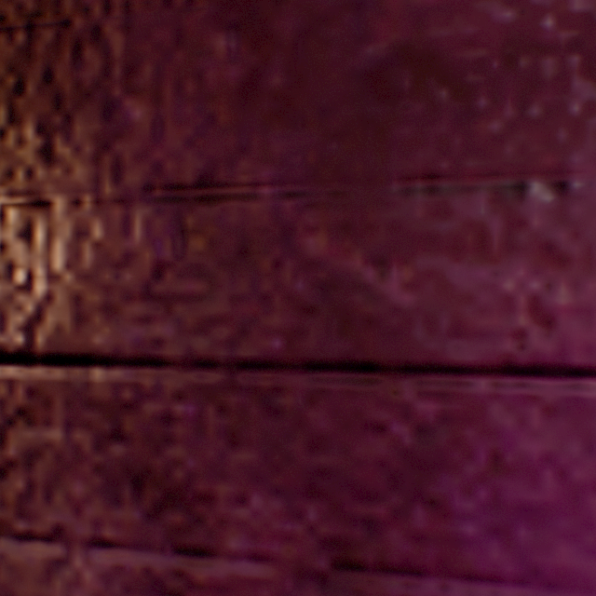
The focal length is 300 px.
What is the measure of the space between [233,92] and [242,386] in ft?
2.07

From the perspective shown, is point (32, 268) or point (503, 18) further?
point (32, 268)

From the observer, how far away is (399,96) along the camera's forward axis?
61 cm

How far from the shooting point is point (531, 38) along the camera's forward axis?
0.58 m

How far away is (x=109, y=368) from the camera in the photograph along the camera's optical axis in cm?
67

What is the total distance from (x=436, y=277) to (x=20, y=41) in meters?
1.08

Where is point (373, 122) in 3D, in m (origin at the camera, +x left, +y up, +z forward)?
(-0.16, 0.36, 0.61)

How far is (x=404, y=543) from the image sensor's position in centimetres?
60

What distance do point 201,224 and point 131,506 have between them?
2.12 ft

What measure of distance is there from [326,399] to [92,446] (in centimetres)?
54

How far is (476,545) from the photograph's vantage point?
0.59m

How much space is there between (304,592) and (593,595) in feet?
1.82

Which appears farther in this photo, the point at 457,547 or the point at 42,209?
the point at 42,209

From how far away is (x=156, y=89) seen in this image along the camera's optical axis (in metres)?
0.66

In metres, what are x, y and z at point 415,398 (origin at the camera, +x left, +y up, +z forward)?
(-0.24, -0.20, 0.60)

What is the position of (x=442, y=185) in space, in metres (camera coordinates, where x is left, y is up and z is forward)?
(-0.29, 0.22, 0.60)

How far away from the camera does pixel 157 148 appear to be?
0.66 m

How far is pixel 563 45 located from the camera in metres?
0.57

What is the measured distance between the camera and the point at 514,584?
0.58 metres

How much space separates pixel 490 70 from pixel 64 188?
94 cm
